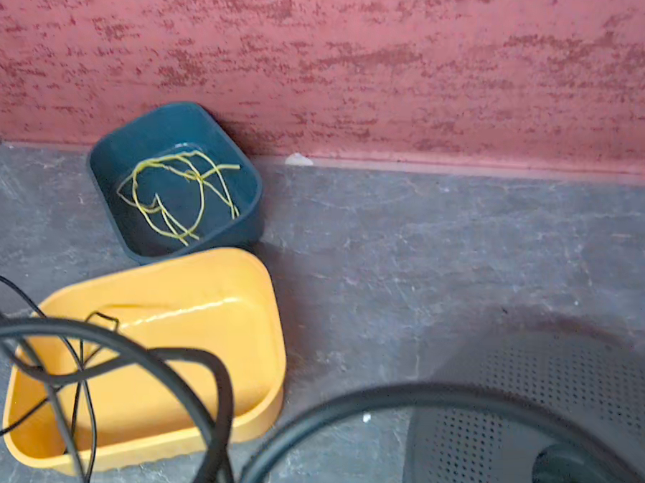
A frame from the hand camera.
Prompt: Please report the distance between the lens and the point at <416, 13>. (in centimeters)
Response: I'd say 48.6 cm.

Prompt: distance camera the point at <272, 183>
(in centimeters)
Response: I'd say 60.3 cm.

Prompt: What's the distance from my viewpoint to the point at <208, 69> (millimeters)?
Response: I'd estimate 571 mm.

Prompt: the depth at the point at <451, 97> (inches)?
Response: It's roughly 21.6 in from the lens.

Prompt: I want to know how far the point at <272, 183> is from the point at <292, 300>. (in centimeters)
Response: About 16.5 cm, straight-line.

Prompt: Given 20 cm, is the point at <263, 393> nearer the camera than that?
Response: No

